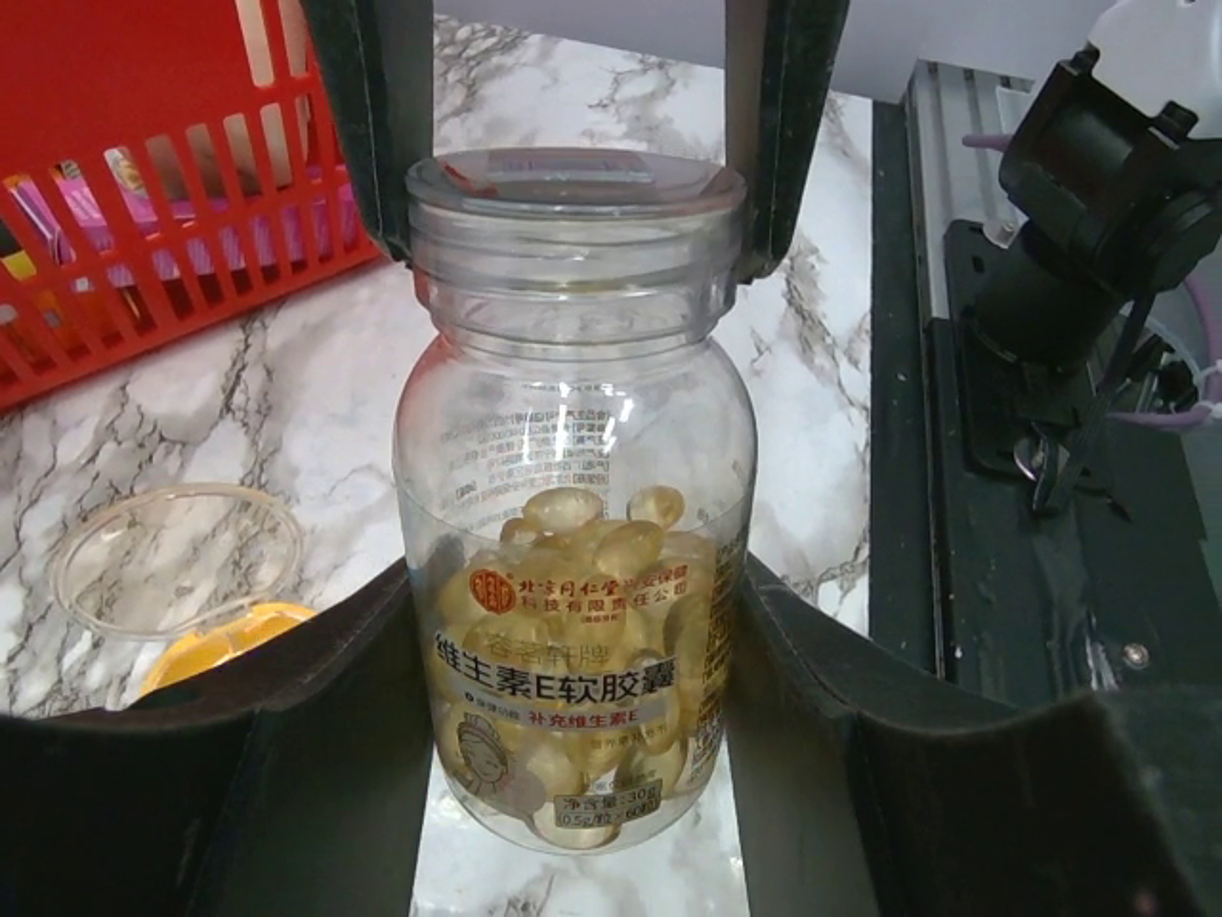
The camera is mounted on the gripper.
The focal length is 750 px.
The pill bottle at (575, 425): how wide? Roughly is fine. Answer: 0.05 metres
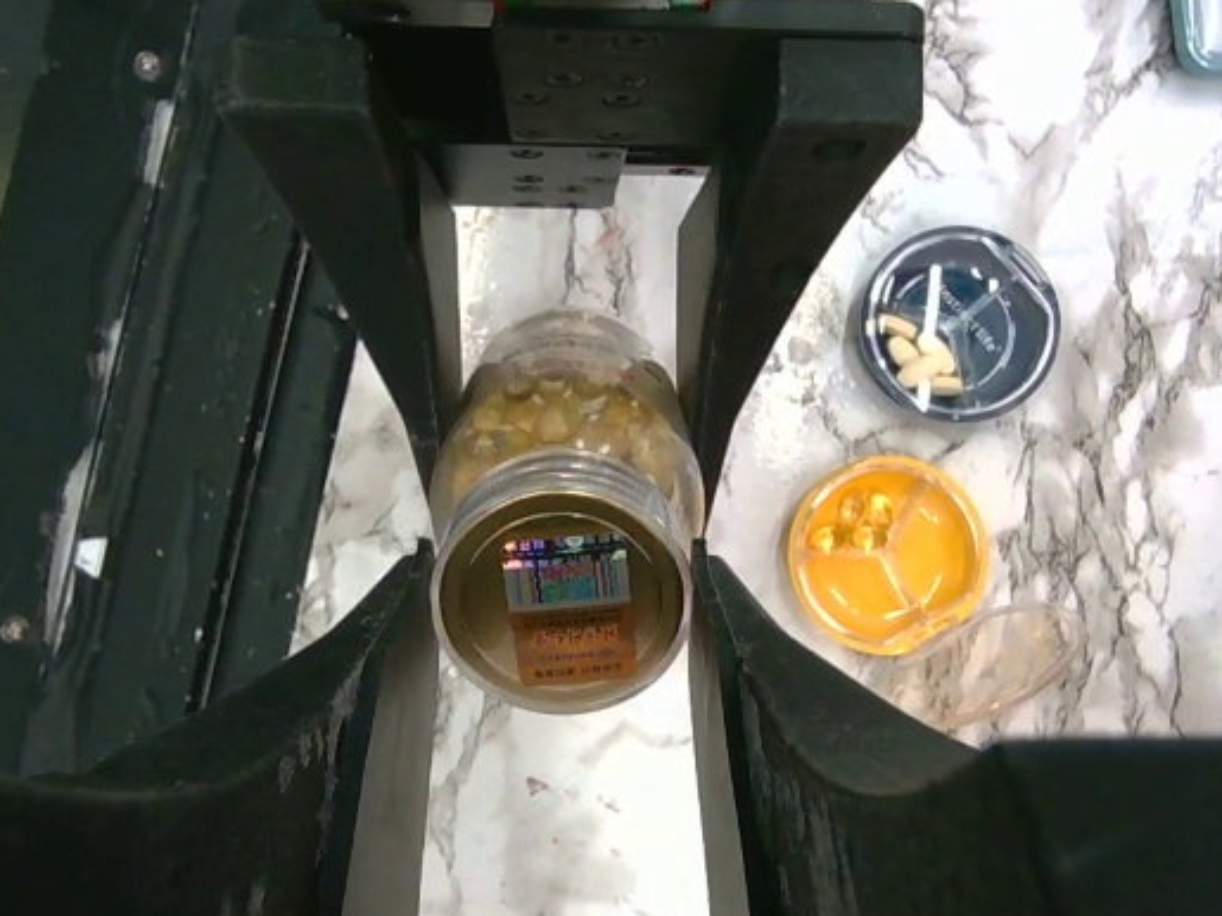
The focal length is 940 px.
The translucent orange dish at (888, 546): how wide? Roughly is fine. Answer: 0.07 metres
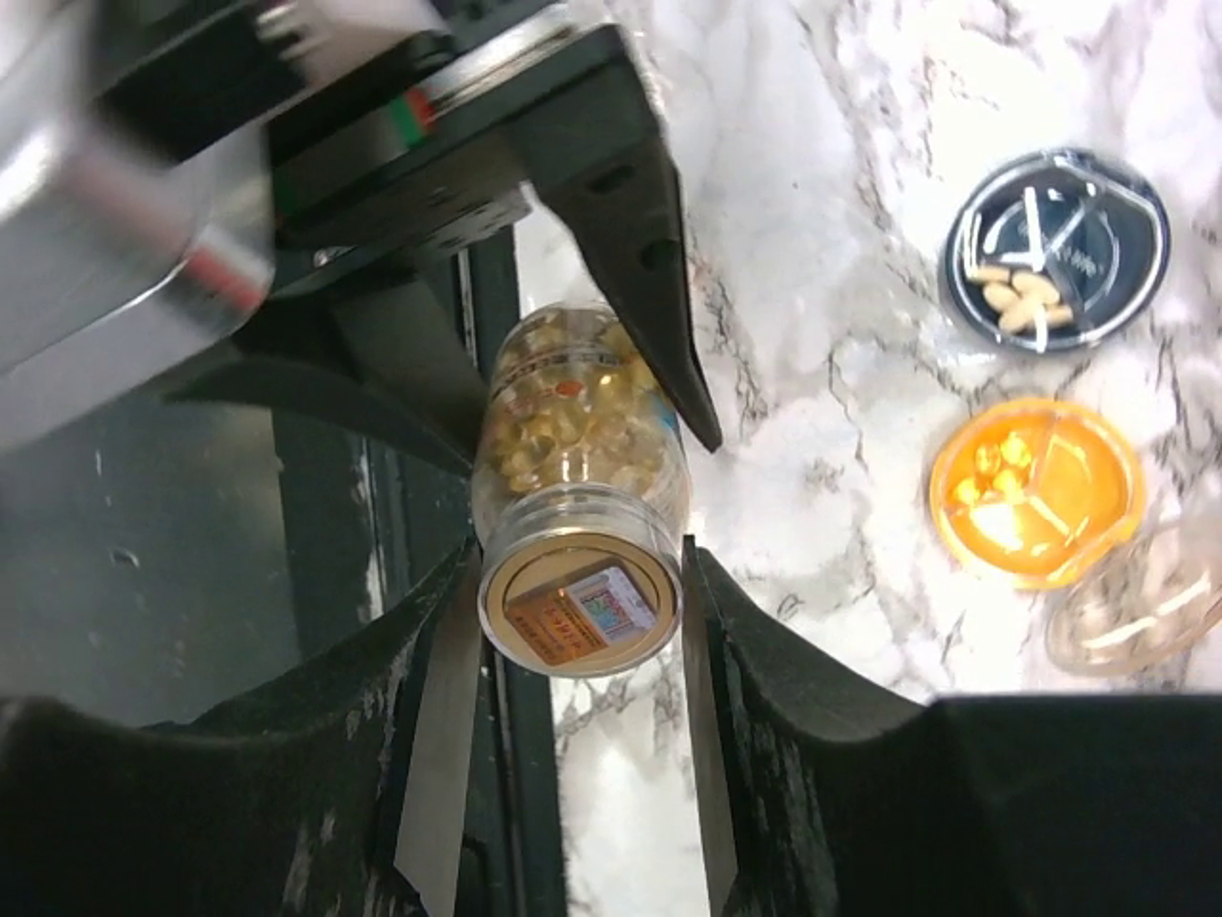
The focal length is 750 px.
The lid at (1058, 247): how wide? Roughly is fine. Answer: 0.07 metres
